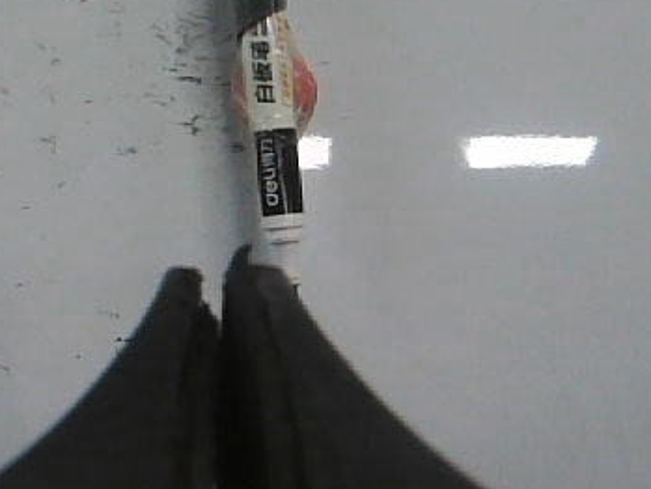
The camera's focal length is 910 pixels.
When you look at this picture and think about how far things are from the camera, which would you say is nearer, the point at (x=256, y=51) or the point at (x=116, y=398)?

point at (x=116, y=398)

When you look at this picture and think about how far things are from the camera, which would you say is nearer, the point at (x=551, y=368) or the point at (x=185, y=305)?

point at (x=185, y=305)

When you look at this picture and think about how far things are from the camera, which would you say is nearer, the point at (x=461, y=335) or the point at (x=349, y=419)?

point at (x=349, y=419)

